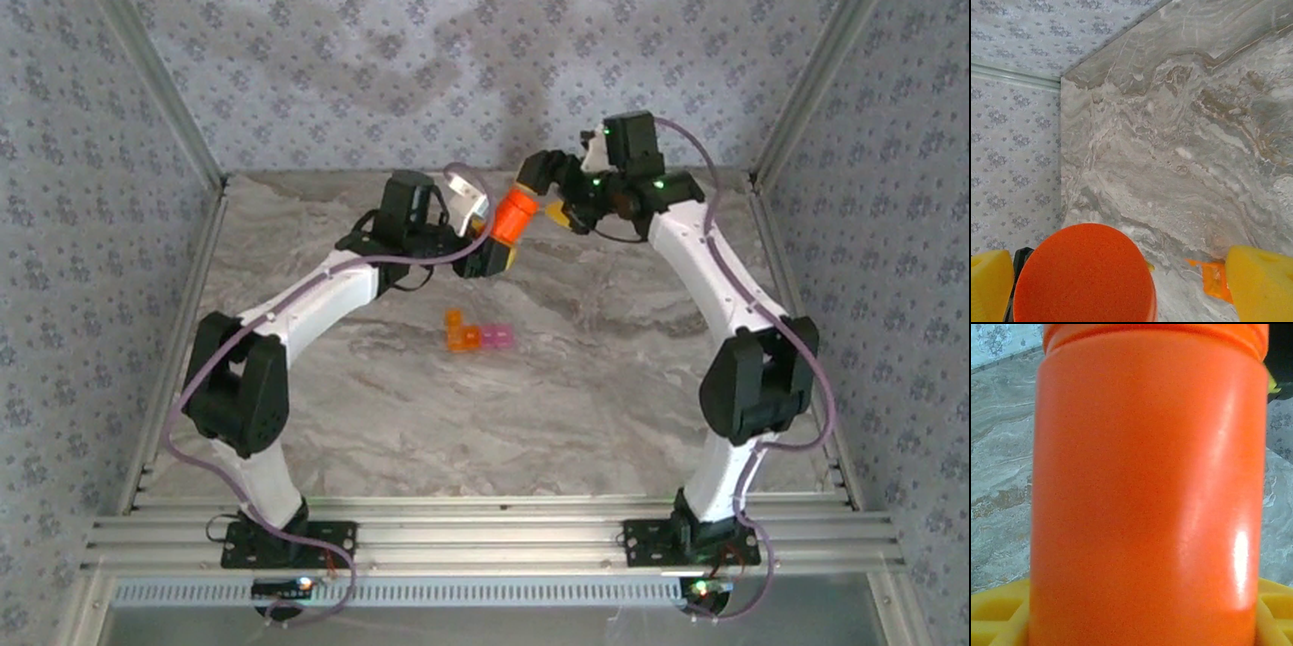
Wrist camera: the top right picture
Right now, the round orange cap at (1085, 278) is 1.3 cm from the gripper tips.
